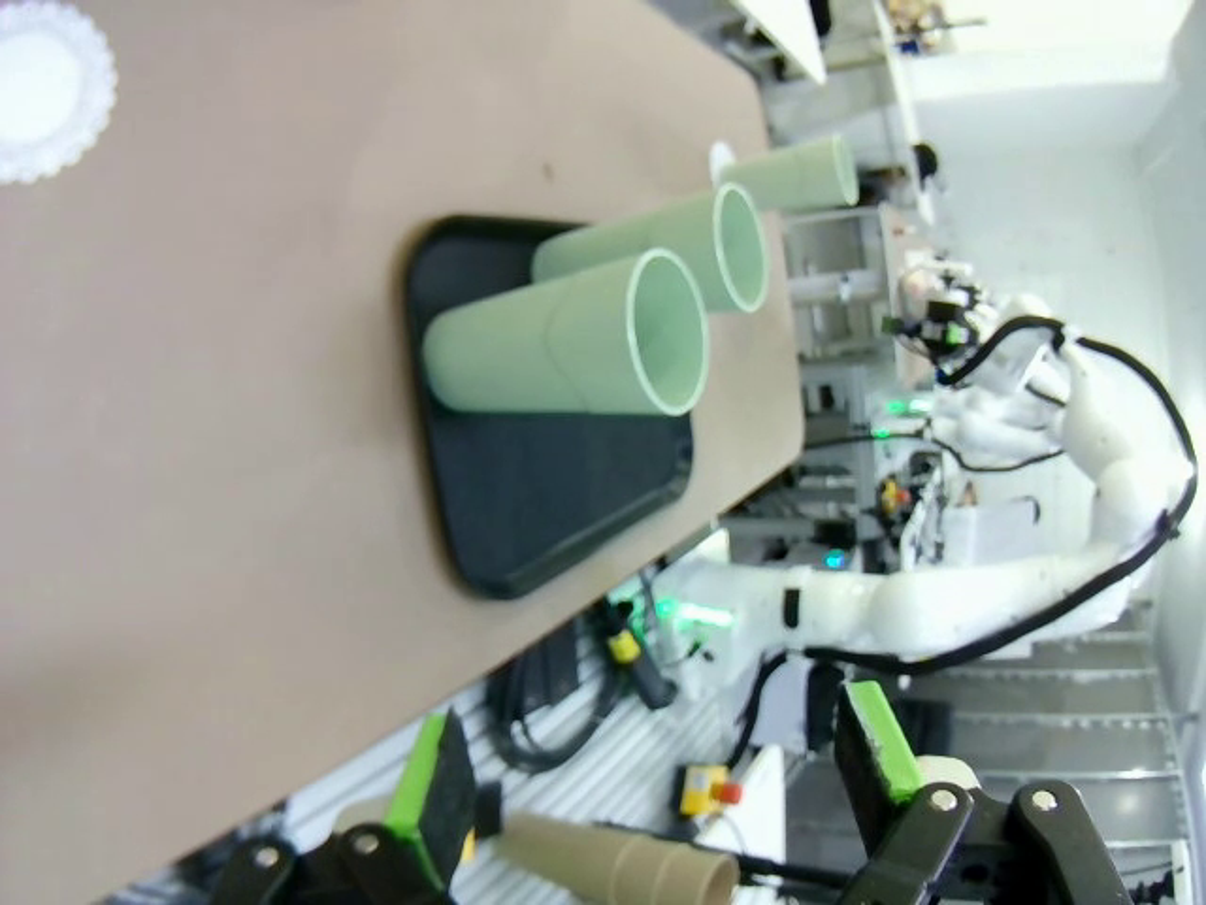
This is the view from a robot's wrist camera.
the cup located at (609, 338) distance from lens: 32.5 cm
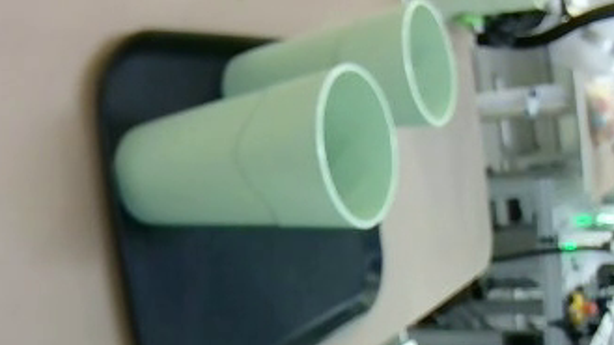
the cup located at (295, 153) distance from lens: 32.6 cm
